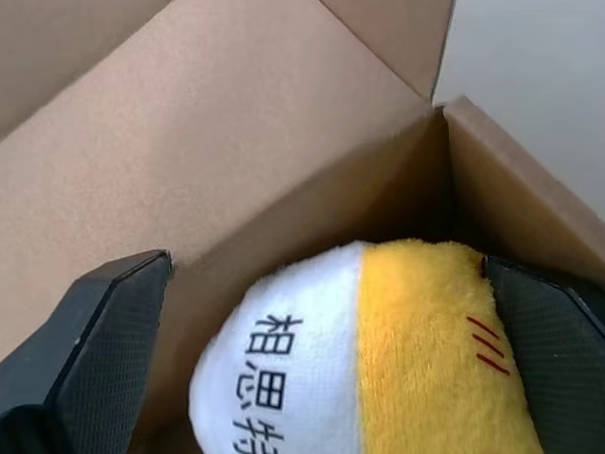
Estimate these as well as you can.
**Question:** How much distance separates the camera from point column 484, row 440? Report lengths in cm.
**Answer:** Roughly 7.7 centimetres.

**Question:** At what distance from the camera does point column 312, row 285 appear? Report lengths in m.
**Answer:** Looks like 0.099 metres.

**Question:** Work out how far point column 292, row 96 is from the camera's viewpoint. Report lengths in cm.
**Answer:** 10.0 centimetres, roughly.

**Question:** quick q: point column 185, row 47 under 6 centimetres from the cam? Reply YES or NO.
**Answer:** NO

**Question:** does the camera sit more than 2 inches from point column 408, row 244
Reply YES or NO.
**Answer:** YES

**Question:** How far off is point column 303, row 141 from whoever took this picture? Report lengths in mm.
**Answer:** Roughly 97 millimetres.

